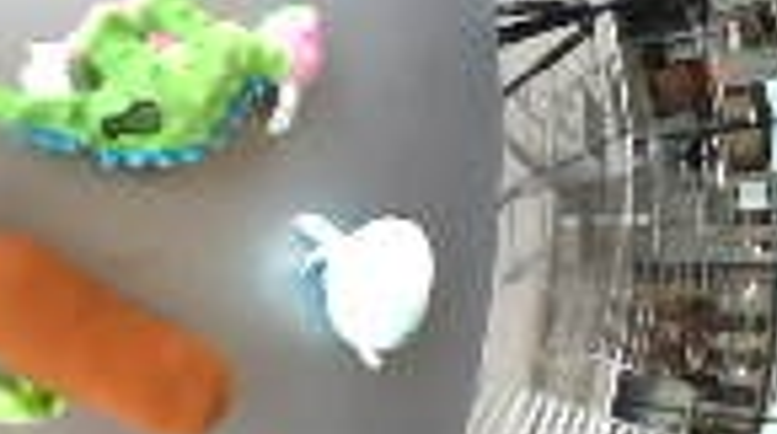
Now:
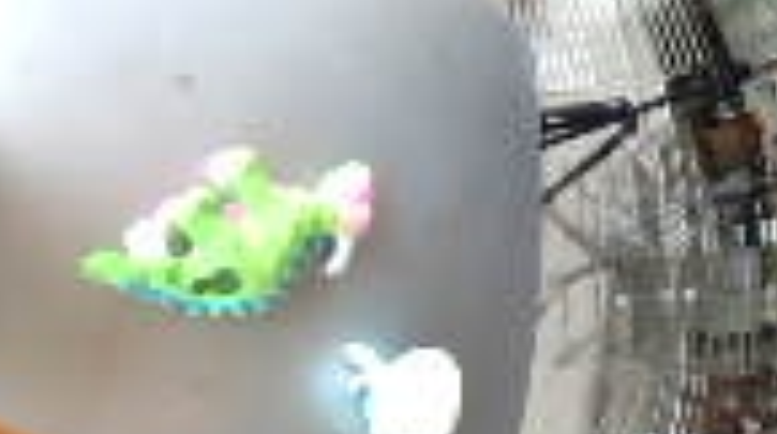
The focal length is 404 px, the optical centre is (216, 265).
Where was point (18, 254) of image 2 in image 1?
out of view
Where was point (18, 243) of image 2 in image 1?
out of view
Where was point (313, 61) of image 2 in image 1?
out of view
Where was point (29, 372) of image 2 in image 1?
out of view
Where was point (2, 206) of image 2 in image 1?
out of view
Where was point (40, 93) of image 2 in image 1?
out of view
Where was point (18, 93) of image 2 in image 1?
out of view
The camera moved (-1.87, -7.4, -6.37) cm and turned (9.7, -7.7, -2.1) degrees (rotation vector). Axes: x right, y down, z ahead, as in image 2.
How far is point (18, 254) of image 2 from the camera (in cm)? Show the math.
Same point in image 1: out of view, so can't triangulate
Estimated depth ≈ 36.4 cm
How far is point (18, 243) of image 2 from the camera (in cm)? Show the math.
Same point in image 1: out of view, so can't triangulate
Estimated depth ≈ 36.5 cm
